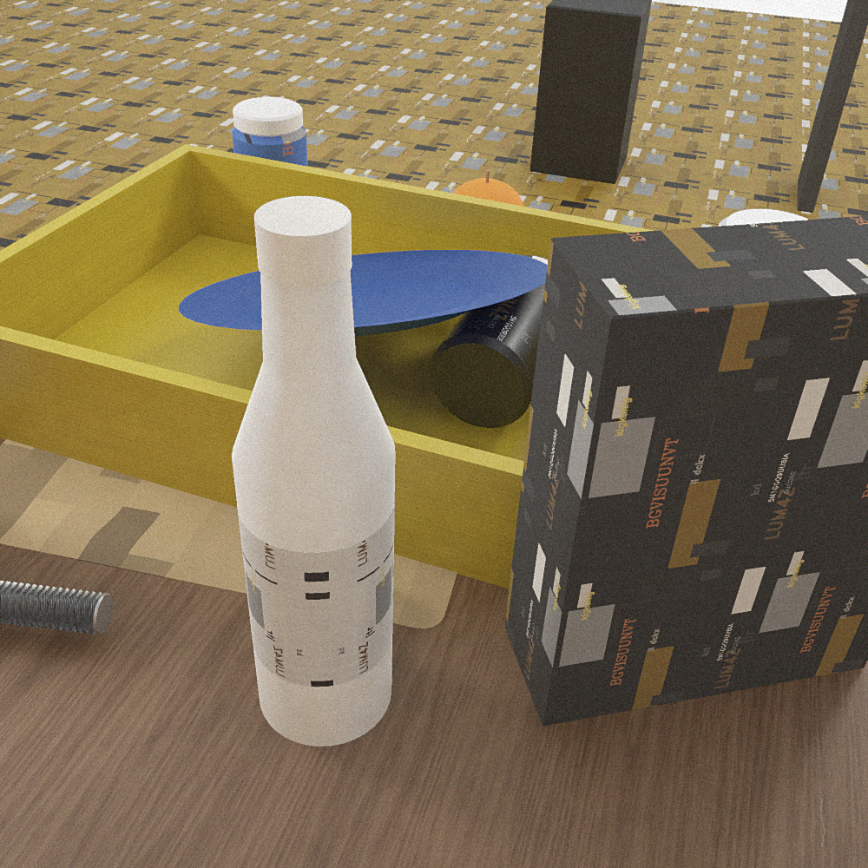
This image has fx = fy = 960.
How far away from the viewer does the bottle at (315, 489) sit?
32.9 centimeters

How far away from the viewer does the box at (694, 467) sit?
34.9 centimeters

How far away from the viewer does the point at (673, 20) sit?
429.2 centimeters

